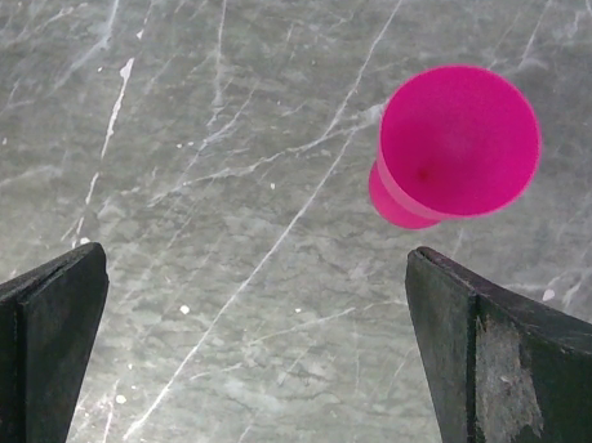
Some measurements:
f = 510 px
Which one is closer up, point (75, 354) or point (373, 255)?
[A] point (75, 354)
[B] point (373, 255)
[A] point (75, 354)
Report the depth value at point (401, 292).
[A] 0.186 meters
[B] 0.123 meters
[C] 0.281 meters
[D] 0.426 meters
[D] 0.426 meters
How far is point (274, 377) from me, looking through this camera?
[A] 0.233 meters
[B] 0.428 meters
[B] 0.428 meters
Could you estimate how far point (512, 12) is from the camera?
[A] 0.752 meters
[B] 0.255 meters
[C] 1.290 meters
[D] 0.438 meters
[D] 0.438 meters
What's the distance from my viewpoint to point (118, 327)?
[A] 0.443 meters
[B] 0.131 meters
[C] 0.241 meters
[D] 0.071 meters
[A] 0.443 meters
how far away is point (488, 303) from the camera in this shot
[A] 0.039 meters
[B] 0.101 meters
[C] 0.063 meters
[B] 0.101 meters
